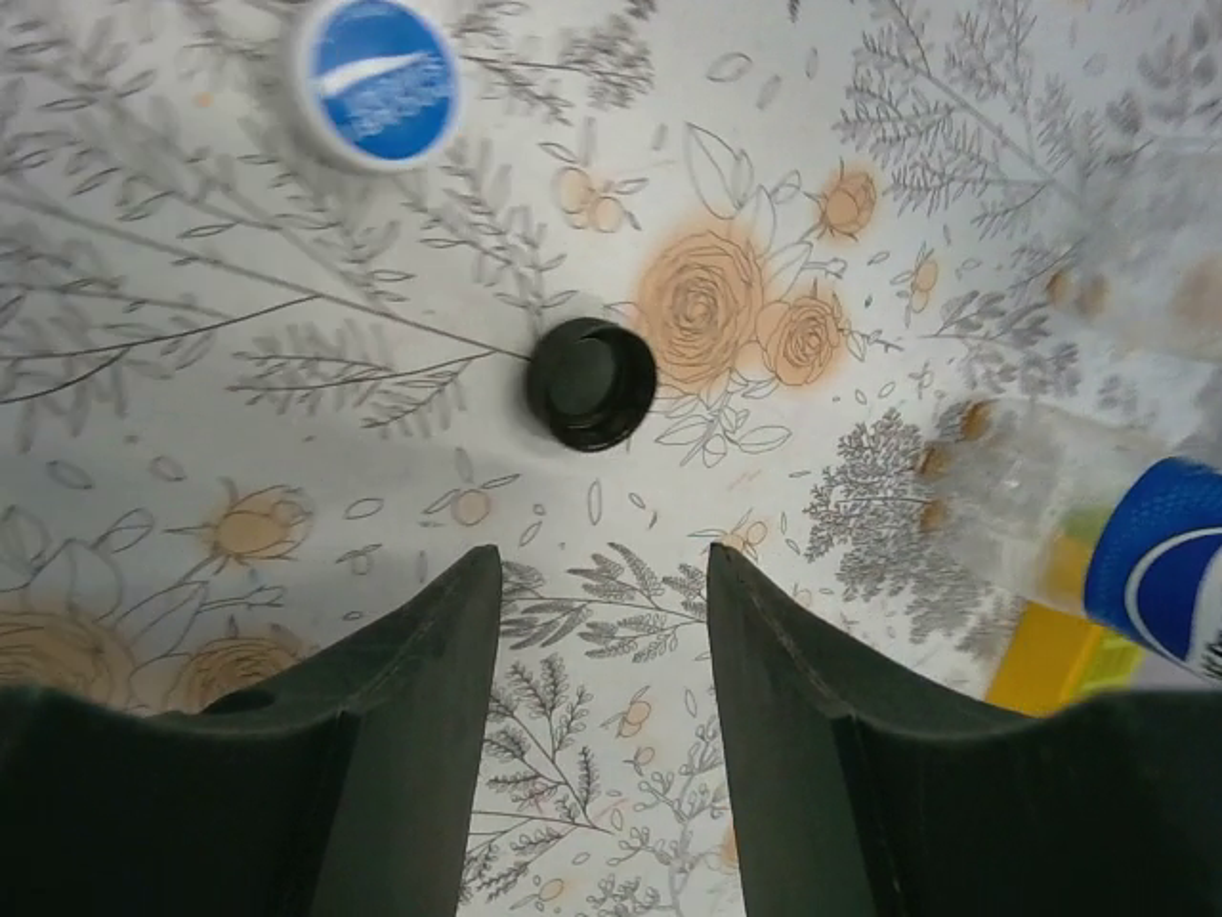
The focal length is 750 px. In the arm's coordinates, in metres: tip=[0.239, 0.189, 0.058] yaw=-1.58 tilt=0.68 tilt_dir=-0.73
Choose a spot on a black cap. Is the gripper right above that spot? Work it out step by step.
Black cap: pixel (592, 373)
Spot straight below the gripper: (520, 484)
Gap right in the picture ≈ 0.020 m
Gap up in the picture ≈ 0.027 m
Picture right, in the arm's axes = (cos(yaw), sin(yaw)) = (cos(-1.58), sin(-1.58)) = (-0.009, -1.000)
Picture up, in the arm's axes = (-sin(yaw), cos(yaw)) = (1.000, -0.009)
Move = gap right * picture right + gap up * picture up = 0.020 * (-0.009, -1.000) + 0.027 * (1.000, -0.009) = (0.027, -0.020) m
New position = tip + move = (0.239, 0.189) + (0.027, -0.020) = (0.266, 0.169) m
Distance to move = sqrt(0.027^2 + (-0.020)^2) = 0.034 m
Lined up (within 0.02 m)? 0.034 >= 0.02, so no
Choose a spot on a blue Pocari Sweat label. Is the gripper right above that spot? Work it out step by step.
Blue Pocari Sweat label: pixel (1156, 562)
Spot straight below the gripper: (520, 484)
Gap right in the picture ≈ 0.158 m
Gap up in the picture ≈ -0.028 m
Picture right, in the arm's axes = (cos(yaw), sin(yaw)) = (cos(-1.58), sin(-1.58)) = (-0.009, -1.000)
Picture up, in the arm's axes = (-sin(yaw), cos(yaw)) = (1.000, -0.009)
Move = gap right * picture right + gap up * picture up = 0.158 * (-0.009, -1.000) + (-0.028) * (1.000, -0.009) = (-0.029, -0.158) m
New position = tip + move = (0.239, 0.189) + (-0.029, -0.158) = (0.210, 0.031) m
Distance to move = sqrt((-0.029)^2 + (-0.158)^2) = 0.161 m
Lined up (within 0.02 m)? 0.161 >= 0.02, so no
